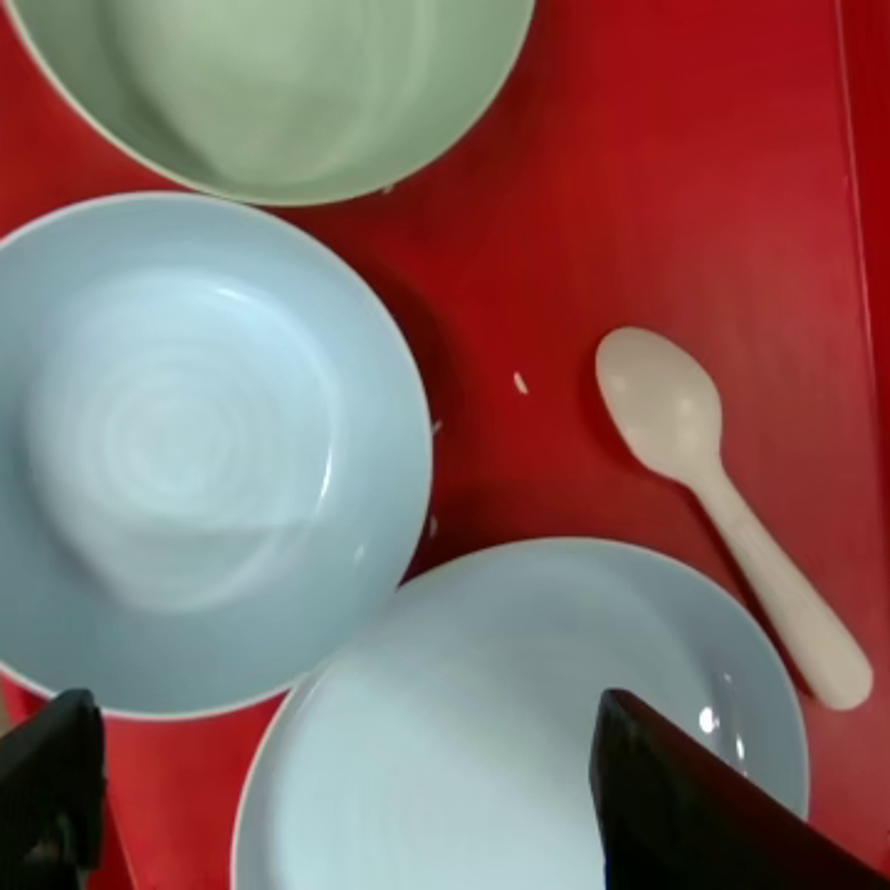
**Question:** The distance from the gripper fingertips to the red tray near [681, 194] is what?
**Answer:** 0.212 m.

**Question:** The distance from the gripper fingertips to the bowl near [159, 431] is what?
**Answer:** 0.143 m.

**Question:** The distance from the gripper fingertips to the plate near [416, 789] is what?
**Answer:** 0.175 m.

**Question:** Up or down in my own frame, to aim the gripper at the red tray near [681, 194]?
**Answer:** Up.

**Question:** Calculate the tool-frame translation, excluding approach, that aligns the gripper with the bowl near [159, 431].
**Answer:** 0.054 m left / 0.022 m down.

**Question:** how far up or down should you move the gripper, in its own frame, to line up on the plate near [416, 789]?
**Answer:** 0.136 m down.

